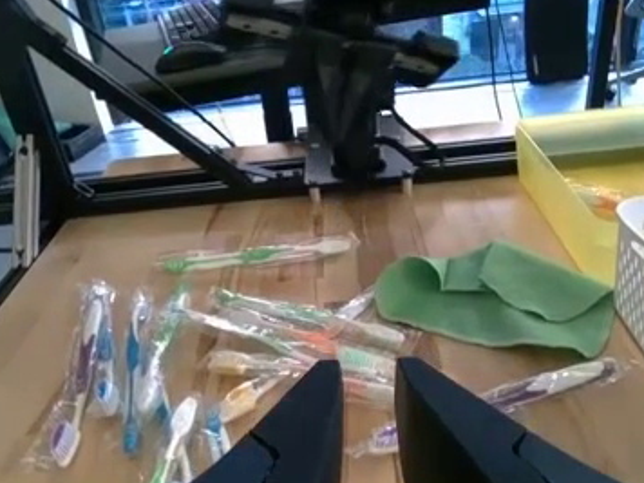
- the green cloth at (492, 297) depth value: 48 centimetres
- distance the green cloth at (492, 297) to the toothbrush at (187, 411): 26 centimetres
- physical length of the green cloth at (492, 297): 18 centimetres
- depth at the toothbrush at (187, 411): 39 centimetres
